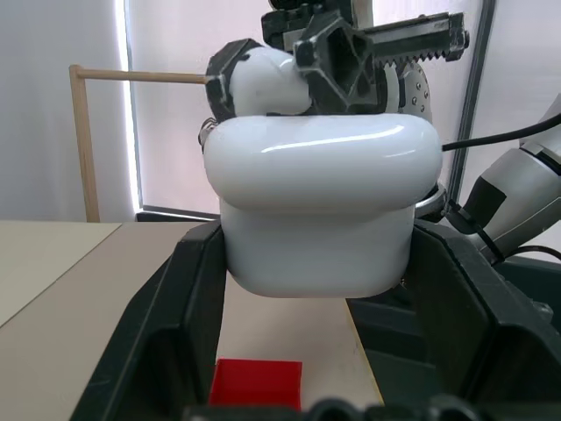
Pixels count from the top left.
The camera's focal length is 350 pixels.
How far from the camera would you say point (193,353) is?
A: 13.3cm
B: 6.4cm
B
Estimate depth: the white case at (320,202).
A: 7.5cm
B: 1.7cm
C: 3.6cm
A
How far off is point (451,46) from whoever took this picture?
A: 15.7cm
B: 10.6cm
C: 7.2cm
B
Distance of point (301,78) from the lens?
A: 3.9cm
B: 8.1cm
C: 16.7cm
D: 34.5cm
B
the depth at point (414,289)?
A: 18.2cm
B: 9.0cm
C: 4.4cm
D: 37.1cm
B
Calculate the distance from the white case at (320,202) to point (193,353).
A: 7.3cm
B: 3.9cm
B
